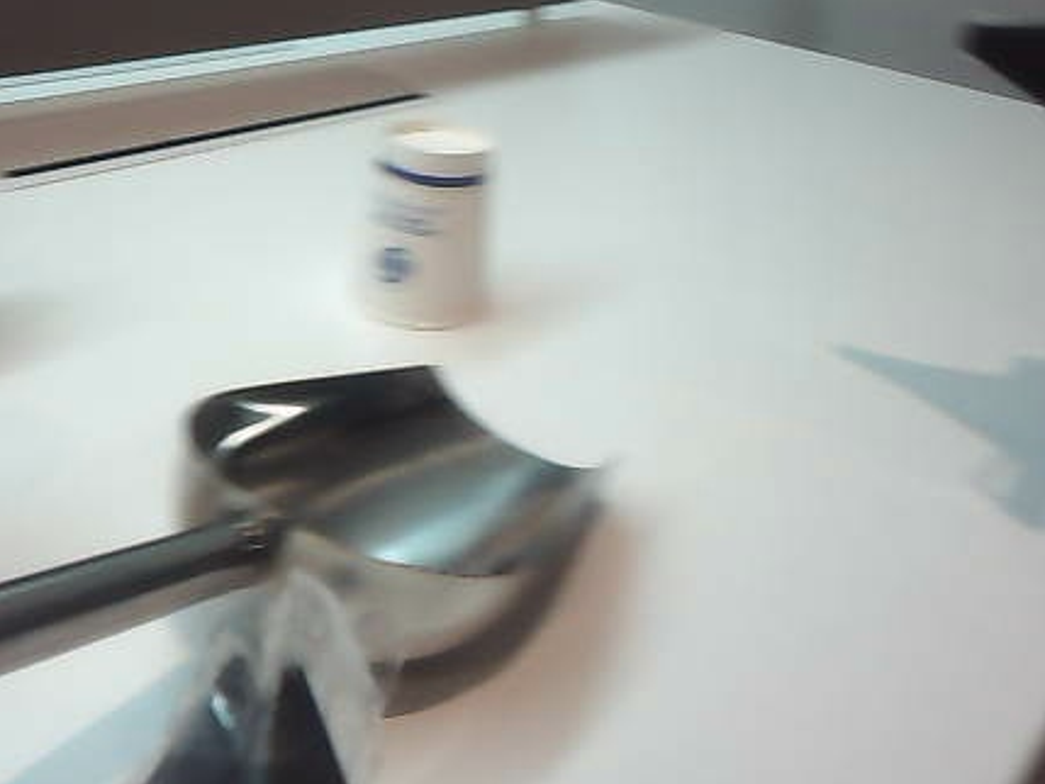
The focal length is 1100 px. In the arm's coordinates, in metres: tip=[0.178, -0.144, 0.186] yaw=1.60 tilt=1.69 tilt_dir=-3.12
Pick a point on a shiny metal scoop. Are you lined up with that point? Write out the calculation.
Shiny metal scoop: at (371, 512)
Spot straight below the gripper: below the image
Gap right in the image ≈ 0.014 m
Gap up in the image ≈ 0.246 m
Image right, in the arm's axes = (cos(yaw), sin(yaw)) = (cos(1.60), sin(1.60)) = (-0.029, 1.000)
Image up, in the arm's axes = (-sin(yaw), cos(yaw)) = (-1.000, -0.029)
Move = gap right × image right + gap up × image up = 0.014 × (-0.029, 1.000) + 0.246 × (-1.000, -0.029) = (-0.246, 0.007) m
Goal = tip + move = (0.178, -0.144) + (-0.246, 0.007) = (-0.068, -0.137) m
Distance to move = √((-0.246)² + 0.007²) = 0.246 m
Lined up (within 0.02 m)? 0.246 ≥ 0.02, so no
